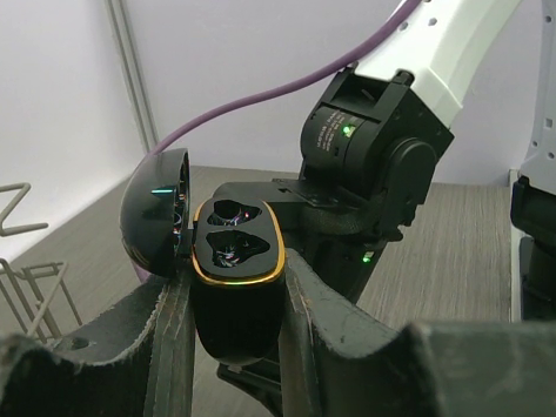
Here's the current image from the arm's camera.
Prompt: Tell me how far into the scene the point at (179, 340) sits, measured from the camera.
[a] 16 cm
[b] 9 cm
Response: b

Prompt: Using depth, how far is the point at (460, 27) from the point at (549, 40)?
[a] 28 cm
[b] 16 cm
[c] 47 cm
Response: b

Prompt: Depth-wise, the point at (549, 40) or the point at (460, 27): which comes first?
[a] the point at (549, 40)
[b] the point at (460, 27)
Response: b

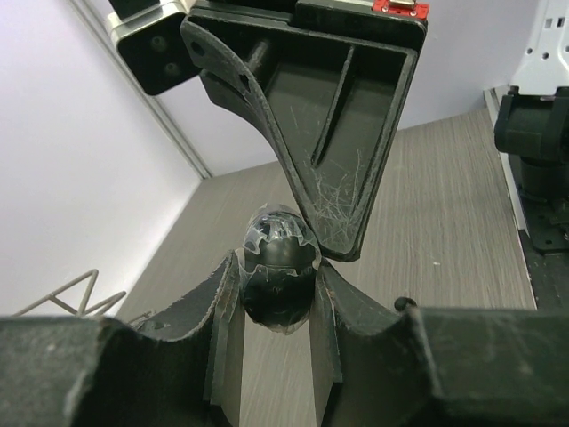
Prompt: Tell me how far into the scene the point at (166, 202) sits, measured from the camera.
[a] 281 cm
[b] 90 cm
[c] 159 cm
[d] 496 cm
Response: b

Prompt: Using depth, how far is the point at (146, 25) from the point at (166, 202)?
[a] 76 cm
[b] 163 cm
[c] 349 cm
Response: a

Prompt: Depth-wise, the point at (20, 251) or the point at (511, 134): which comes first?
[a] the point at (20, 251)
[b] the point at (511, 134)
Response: b

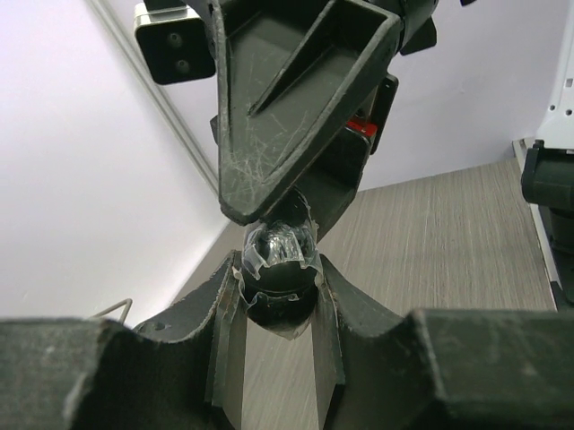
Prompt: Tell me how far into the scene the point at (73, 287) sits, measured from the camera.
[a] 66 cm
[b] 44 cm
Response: a

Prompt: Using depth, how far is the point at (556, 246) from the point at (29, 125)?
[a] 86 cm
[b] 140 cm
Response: a

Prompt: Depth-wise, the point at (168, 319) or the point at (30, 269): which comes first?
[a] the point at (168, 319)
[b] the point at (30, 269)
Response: a

